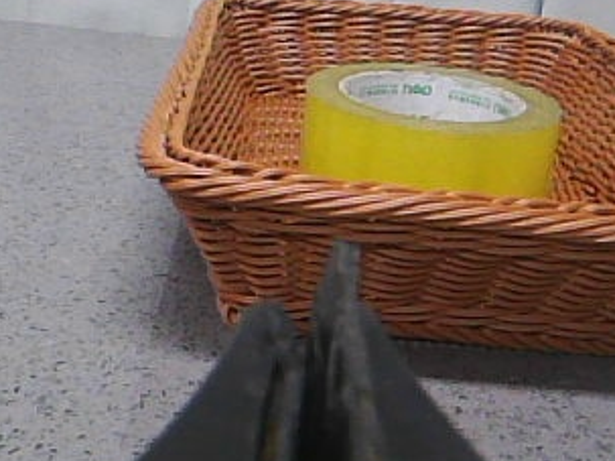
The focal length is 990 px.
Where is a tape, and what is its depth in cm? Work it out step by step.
Location: (431, 130)
Opposite edges: (302, 113), (556, 142)
Apparent size = √((556 - 302)² + (142 - 113)²) = 256 px
Real size ≈ 10.6 cm
Distance = focal length × real size / apparent size = 990 × 10.6 / 256 = 41.0 cm
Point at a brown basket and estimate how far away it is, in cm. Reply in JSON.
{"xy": [522, 254], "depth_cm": 31.1}
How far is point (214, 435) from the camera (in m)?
0.085
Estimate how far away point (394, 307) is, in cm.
33.3
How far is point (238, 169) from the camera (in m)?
0.304
